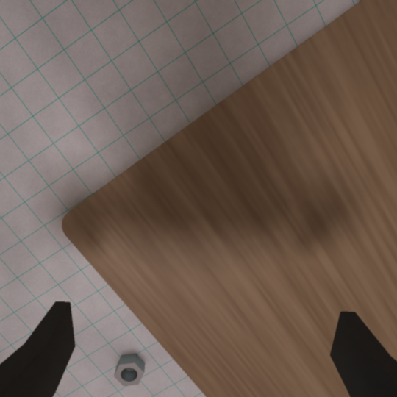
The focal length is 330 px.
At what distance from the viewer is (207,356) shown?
210 millimetres

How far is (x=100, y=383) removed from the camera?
21.3cm

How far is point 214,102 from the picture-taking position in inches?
6.81

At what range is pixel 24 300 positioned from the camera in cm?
19.4

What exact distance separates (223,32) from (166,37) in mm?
28

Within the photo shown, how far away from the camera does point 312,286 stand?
203 mm

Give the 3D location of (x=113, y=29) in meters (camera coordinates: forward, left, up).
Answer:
(0.161, 0.041, 0.082)

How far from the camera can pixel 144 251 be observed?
0.19m

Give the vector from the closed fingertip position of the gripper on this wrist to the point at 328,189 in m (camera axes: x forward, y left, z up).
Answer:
(0.055, -0.070, 0.057)

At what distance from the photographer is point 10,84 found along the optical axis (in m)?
0.16

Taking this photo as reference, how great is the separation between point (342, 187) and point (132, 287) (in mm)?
132

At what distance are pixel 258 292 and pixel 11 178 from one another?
15.3 cm

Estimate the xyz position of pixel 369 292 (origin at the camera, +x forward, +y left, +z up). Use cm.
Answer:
(20.7, -10.4, -5.7)

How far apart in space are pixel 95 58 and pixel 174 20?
4.3 centimetres

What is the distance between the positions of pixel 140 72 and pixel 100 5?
1.38 inches

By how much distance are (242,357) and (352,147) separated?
0.14 metres

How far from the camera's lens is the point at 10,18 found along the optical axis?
0.16m

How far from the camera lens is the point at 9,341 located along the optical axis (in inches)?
7.89

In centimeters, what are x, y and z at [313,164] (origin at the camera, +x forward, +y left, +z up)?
(18.3, -6.2, 1.9)
